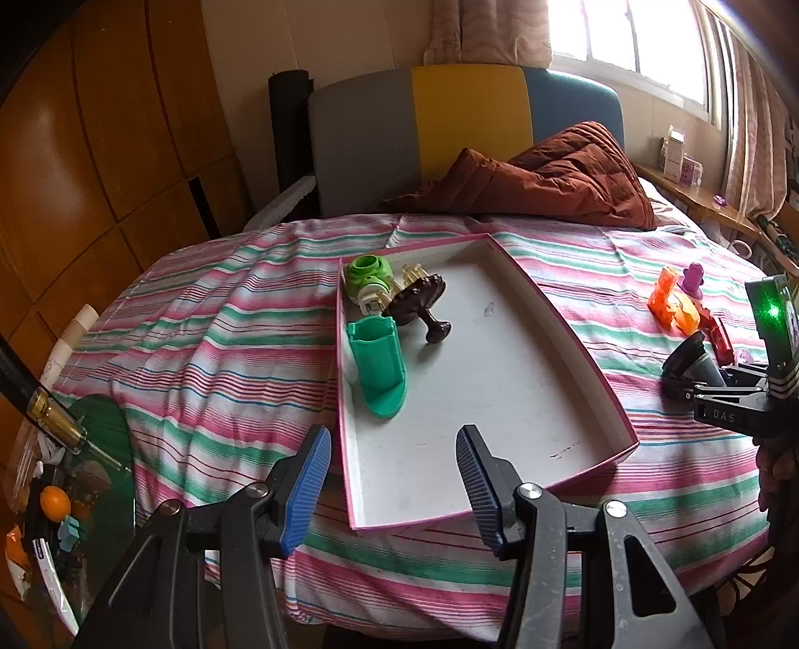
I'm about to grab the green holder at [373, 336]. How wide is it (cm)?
about 3.5 cm
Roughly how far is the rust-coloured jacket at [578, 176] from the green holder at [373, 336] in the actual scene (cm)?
about 51.7 cm
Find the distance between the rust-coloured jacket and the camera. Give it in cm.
about 42.8 cm
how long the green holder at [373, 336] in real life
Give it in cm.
about 7.5 cm
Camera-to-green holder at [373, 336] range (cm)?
about 22.4 cm
